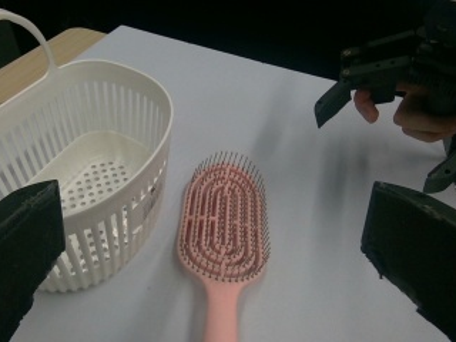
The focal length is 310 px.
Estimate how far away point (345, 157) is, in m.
0.352
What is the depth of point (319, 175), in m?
0.329
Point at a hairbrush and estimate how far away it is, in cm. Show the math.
Pixel: (225, 220)
Opposite edges: (175, 246), (268, 246)
Apparent size = 268 - 175 = 93 px
Physical size ≈ 7.9 cm
Depth = focal length * physical size / apparent size = 310 * 7.9 / 93 = 26.3 cm
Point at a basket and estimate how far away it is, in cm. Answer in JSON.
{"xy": [46, 164], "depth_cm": 25.9}
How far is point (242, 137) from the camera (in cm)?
36.2
